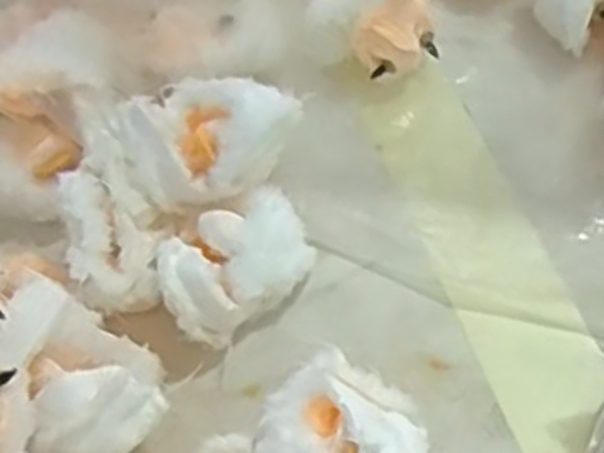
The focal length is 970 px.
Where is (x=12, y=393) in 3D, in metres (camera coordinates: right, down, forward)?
(-0.081, 0.047, 0.287)

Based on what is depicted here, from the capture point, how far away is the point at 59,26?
0.388 metres

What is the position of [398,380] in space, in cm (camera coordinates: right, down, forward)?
(3.5, 5.6, 34.9)

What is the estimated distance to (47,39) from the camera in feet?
1.261

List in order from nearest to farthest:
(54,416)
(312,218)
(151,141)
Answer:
1. (54,416)
2. (151,141)
3. (312,218)

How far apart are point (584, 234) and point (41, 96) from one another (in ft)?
0.701

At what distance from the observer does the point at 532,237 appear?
369 millimetres

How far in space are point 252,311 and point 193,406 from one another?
0.040m

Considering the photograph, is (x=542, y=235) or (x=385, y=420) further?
(x=542, y=235)

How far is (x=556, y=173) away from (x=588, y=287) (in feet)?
0.179

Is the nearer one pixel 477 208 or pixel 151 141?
pixel 151 141

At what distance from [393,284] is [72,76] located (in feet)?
0.479

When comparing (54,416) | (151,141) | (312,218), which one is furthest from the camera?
(312,218)

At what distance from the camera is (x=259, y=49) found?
16.31 inches

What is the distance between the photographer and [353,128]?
0.413 meters

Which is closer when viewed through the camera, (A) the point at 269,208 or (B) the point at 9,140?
(A) the point at 269,208

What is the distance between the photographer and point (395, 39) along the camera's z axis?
0.402 m

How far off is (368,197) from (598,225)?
9.2cm

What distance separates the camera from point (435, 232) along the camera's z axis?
0.378 meters

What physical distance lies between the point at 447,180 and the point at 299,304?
8.0 cm

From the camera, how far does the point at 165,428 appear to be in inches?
13.73

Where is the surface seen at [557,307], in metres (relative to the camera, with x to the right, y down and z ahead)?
(0.096, 0.031, 0.354)

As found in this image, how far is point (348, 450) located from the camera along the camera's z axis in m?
0.302
